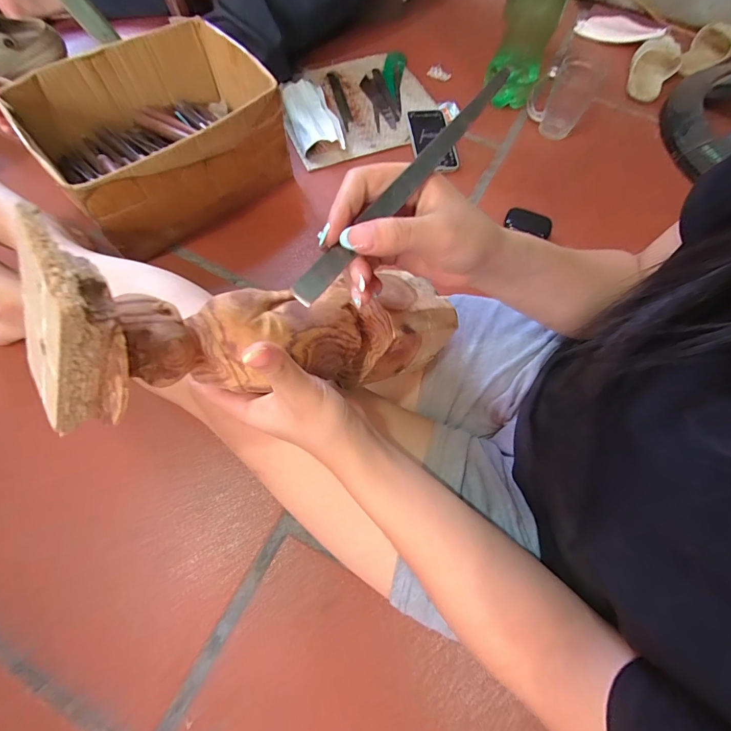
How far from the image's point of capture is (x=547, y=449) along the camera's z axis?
0.305 meters

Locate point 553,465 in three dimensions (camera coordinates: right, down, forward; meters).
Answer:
(0.150, 0.079, 0.290)

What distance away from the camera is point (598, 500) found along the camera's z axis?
0.775ft

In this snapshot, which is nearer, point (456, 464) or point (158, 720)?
point (456, 464)

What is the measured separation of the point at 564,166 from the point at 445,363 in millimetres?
593

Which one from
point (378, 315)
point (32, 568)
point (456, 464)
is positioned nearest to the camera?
point (378, 315)

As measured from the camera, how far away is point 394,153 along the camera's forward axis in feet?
2.394

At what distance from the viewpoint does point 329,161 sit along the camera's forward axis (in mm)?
697

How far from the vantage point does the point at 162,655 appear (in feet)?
1.339

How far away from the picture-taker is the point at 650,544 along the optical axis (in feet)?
0.626

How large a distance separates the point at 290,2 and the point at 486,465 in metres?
0.919

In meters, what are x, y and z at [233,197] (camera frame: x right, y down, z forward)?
(-0.217, -0.277, 0.606)

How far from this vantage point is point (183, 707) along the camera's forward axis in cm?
39.0

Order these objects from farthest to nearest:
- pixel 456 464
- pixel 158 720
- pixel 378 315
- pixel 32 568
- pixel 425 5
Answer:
pixel 425 5
pixel 32 568
pixel 158 720
pixel 456 464
pixel 378 315

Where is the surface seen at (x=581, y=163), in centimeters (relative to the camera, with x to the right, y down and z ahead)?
(43.1, -40.2, 72.5)

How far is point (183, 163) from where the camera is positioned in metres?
0.505

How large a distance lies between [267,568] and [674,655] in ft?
1.278

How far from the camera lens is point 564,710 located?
8.68 inches

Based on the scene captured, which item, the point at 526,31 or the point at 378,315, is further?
the point at 526,31

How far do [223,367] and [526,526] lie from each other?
27.6 centimetres

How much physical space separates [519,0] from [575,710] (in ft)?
3.342

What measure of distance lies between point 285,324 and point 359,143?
642mm

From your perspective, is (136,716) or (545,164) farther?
(545,164)
